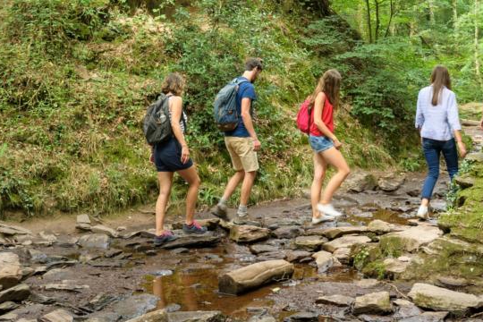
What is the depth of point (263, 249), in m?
6.398
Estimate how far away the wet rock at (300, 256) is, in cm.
593.4
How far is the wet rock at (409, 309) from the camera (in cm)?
426.6
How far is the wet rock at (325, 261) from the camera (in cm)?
571.9
